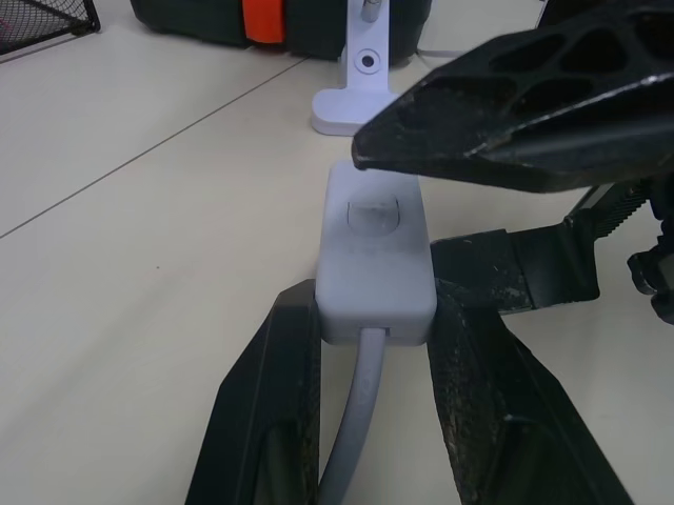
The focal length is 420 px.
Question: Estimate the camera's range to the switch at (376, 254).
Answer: Around 8.8 cm.

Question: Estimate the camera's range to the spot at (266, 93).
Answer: Around 31.3 cm.

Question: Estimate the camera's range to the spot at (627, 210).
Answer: Around 12.6 cm.

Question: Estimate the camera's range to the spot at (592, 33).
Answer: Around 6.3 cm.

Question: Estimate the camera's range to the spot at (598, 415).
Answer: Around 16.0 cm.

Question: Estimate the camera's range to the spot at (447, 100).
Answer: Around 6.9 cm.

